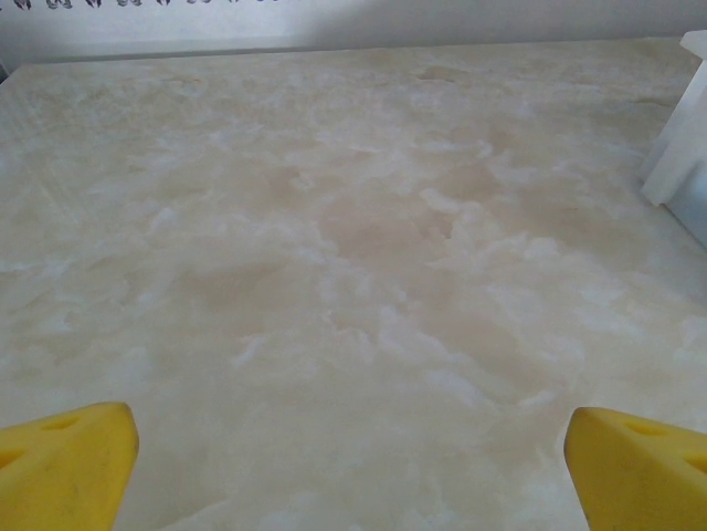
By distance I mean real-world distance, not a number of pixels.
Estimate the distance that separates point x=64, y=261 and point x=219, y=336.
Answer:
Close to 10.1 centimetres.
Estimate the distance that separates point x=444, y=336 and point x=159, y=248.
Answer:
Close to 15.1 centimetres.
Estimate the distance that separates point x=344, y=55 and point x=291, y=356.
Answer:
Close to 29.8 centimetres.
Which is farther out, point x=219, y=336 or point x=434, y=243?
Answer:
That's point x=434, y=243.
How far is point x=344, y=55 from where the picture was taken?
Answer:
Roughly 37.9 centimetres.
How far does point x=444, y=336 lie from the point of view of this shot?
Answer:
The camera is 18.8 centimetres from point x=444, y=336.
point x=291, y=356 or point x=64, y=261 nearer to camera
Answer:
Should be point x=291, y=356.
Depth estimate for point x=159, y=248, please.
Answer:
The camera is 22.7 centimetres from point x=159, y=248.
